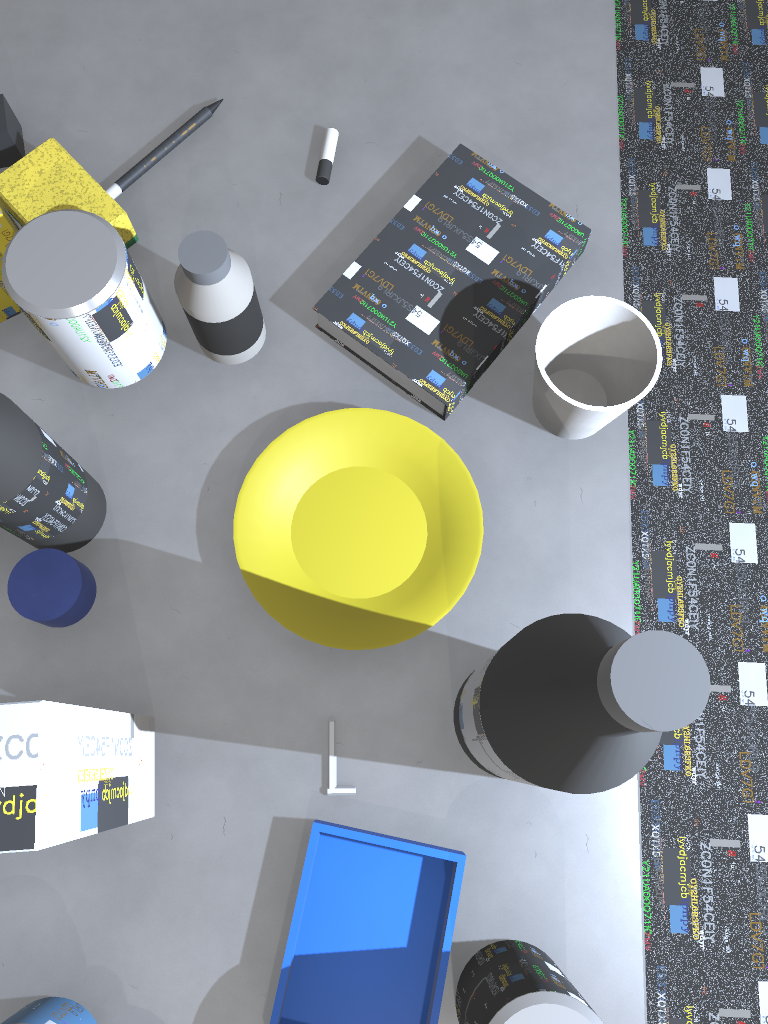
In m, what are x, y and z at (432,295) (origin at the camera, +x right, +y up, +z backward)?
(0.034, 0.150, -0.598)

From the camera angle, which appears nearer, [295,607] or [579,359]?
[295,607]

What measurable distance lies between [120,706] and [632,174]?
1.201 meters

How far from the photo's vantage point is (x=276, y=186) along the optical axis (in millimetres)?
654

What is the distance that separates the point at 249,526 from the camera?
564mm

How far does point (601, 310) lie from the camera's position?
548 mm

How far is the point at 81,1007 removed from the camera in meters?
0.497

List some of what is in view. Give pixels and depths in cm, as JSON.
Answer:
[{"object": "book", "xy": [451, 280], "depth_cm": 60.1}, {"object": "battery", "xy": [327, 156], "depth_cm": 64.9}]

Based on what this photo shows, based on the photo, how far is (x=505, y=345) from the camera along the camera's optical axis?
2.018 ft

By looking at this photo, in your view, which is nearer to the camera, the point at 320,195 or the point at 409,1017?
the point at 409,1017

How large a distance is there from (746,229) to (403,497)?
104.1 centimetres

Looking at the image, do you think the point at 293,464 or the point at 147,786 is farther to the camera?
the point at 293,464

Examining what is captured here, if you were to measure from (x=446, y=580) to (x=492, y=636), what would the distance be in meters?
0.048

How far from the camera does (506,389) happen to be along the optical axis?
0.610m

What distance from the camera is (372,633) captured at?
54.6cm

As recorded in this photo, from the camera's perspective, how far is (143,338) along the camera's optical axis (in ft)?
1.876

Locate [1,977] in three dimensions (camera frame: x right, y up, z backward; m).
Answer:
(-0.225, -0.274, -0.509)

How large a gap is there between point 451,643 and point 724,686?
0.746m
